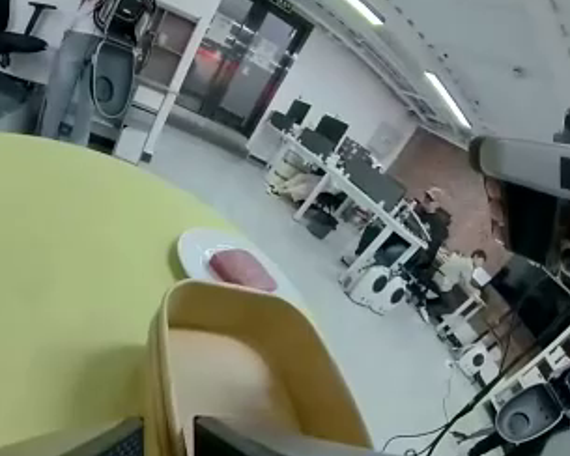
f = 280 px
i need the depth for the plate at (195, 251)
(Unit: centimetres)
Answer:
28.9 centimetres.
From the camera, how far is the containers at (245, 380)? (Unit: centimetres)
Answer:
16.1 centimetres.
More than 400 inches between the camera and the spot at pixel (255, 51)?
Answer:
No.
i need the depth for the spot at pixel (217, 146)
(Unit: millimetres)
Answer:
4436 millimetres.
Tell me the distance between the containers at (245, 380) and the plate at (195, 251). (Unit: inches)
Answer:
6.4 inches.
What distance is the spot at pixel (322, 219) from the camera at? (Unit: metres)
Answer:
3.539 metres.
